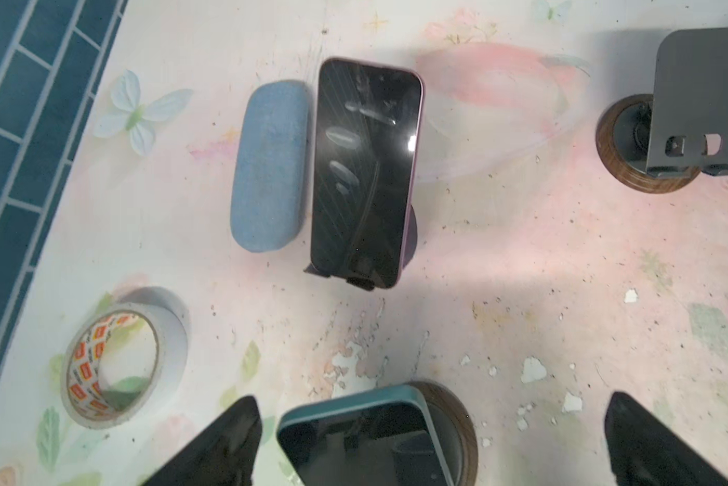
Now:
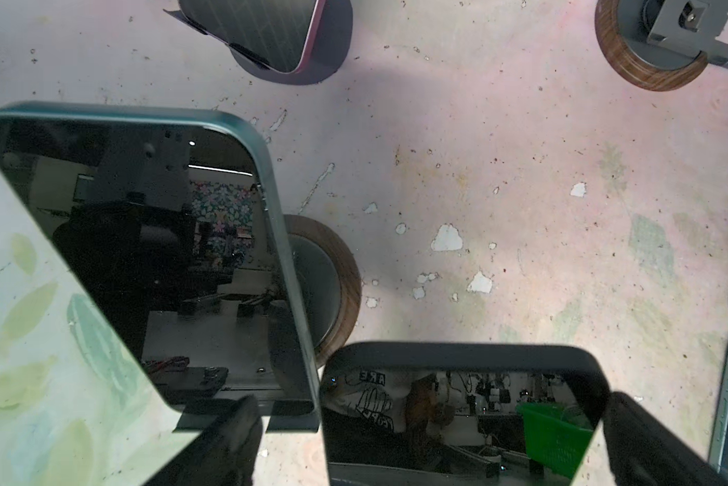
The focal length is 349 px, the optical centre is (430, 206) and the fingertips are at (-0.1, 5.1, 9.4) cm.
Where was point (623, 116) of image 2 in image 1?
[648, 222]
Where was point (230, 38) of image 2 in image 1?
[346, 275]
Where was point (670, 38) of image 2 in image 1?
[664, 166]
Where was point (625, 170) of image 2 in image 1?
[666, 267]
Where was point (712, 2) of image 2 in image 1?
[687, 133]
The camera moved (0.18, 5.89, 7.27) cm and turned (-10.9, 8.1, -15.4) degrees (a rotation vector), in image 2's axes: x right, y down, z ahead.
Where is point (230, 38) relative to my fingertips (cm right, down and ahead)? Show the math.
In image 1: (346, 275)
Lens distortion: small, but non-square pixels can throw off triangulation
Depth ≈ 18.1 cm
Right of the camera ≈ -10.3 cm
Down from the camera ≈ -8.1 cm
Offset = (right, down, depth) − fingertips = (-10.3, -8.1, 18.1) − (-0.1, 5.1, 9.4) = (-10.2, -13.2, 8.7) cm
If I closed now, would that point be between the fingertips? no
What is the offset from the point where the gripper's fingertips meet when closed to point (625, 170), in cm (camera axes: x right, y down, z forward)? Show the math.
In image 1: (666, 267)
Lens distortion: small, but non-square pixels can throw off triangulation
Depth ≈ 25.4 cm
Right of the camera ≈ 14.3 cm
Down from the camera ≈ -2.5 cm
Offset = (right, down, depth) − fingertips = (14.3, -2.5, 25.4) − (-0.1, 5.1, 9.4) = (14.4, -7.6, 16.0) cm
If I closed now, would that point be between the fingertips? no
